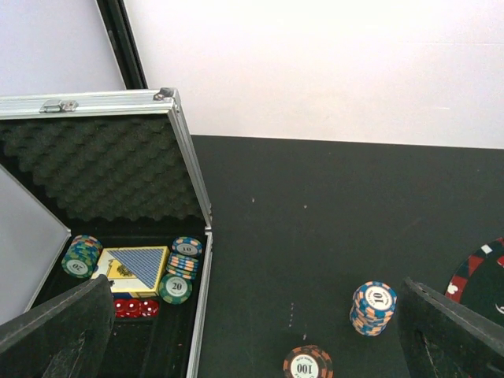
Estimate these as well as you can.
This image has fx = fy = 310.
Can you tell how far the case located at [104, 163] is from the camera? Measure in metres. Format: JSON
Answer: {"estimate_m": 0.334}
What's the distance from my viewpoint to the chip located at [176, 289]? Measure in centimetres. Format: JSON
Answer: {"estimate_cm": 37.4}
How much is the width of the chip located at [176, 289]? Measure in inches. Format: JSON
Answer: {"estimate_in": 1.6}
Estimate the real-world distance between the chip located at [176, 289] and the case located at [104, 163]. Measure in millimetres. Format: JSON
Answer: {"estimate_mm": 169}
